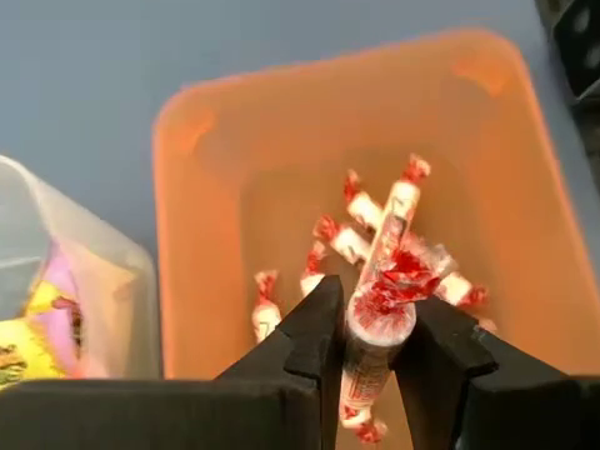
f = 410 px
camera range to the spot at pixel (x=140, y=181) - 22 cm
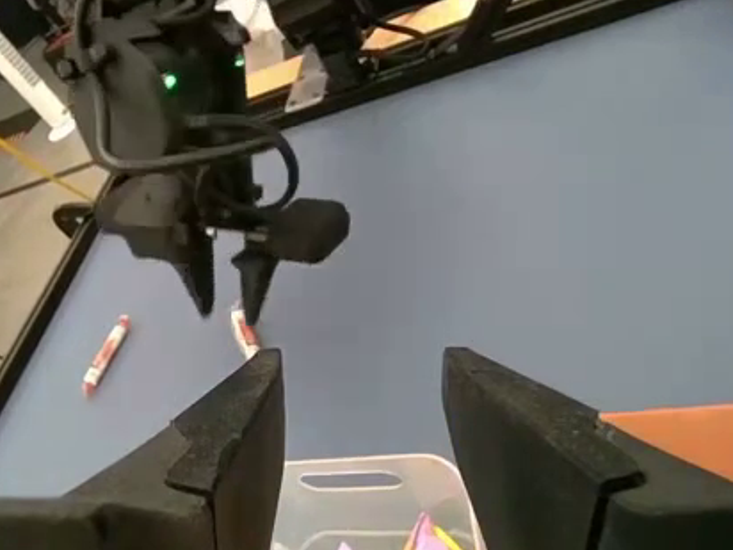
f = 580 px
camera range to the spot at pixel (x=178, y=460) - 6 cm
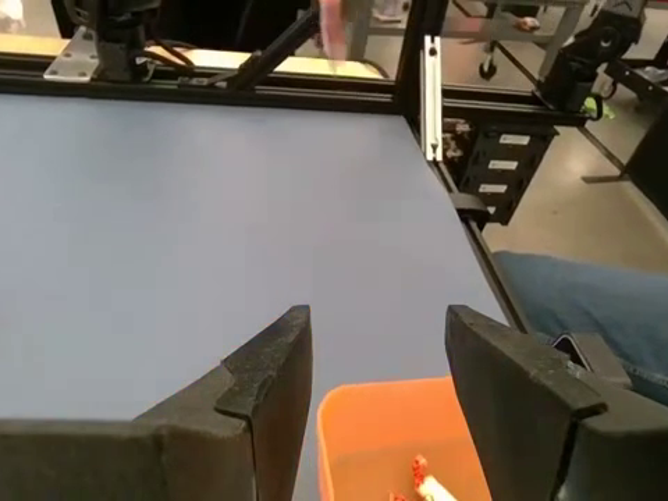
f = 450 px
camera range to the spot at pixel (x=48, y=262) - 35 cm
